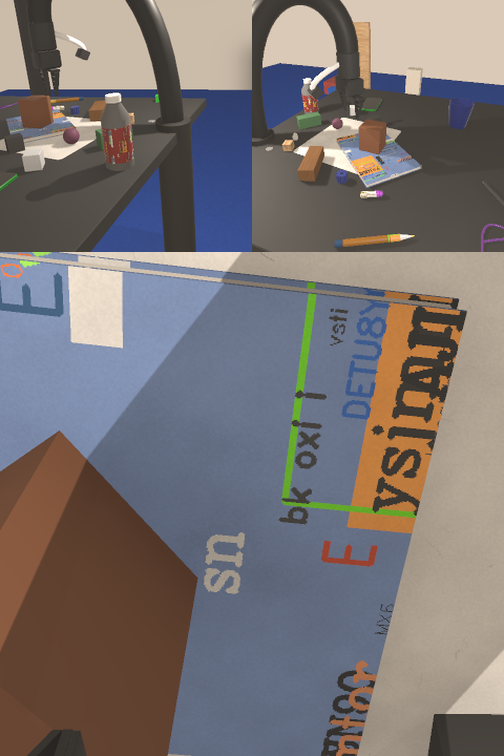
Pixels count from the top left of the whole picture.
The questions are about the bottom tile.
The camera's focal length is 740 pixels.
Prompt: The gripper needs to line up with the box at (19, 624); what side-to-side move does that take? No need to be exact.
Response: left 53 mm

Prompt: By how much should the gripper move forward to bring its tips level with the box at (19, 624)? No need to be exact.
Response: 30 mm

